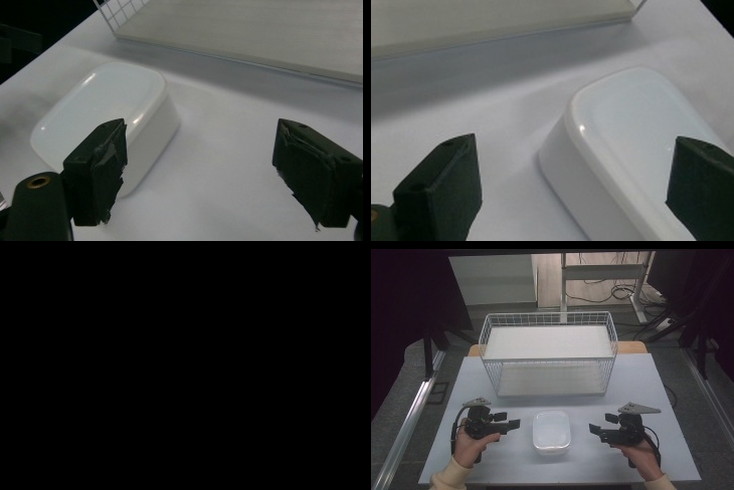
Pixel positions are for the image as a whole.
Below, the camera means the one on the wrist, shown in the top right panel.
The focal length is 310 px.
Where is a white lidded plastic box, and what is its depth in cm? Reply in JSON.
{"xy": [631, 158], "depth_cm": 17.8}
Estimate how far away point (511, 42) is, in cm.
27.4
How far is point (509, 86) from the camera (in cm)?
25.0
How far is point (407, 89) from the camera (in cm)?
20.8
